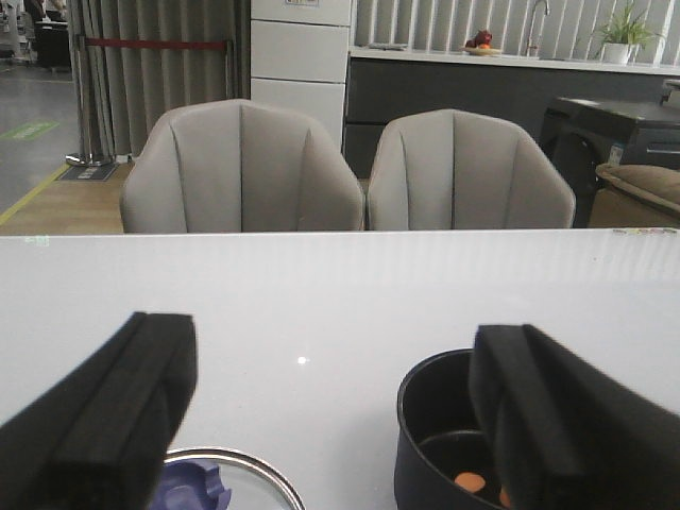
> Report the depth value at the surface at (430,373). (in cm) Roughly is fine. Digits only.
44
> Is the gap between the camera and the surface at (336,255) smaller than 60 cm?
No.
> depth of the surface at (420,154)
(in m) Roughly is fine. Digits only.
1.22
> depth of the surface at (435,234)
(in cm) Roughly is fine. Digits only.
94
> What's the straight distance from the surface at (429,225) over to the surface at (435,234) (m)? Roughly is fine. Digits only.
0.32
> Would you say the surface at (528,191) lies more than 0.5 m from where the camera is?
Yes.
